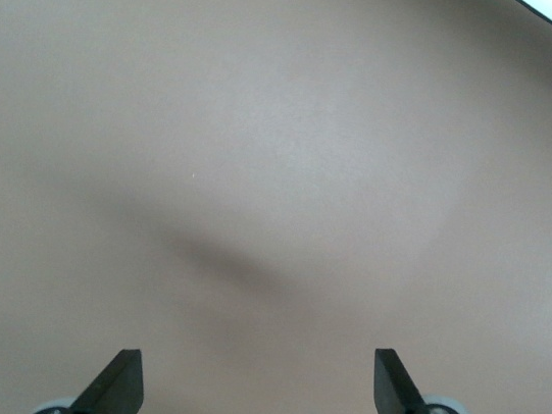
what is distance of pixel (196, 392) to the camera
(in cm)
42.6 centimetres
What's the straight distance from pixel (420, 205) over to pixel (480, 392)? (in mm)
226 millimetres
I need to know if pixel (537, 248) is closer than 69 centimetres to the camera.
yes
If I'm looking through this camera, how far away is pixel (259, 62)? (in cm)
38.7 centimetres
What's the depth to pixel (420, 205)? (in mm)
421 millimetres
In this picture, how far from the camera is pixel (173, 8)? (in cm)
37.7 centimetres
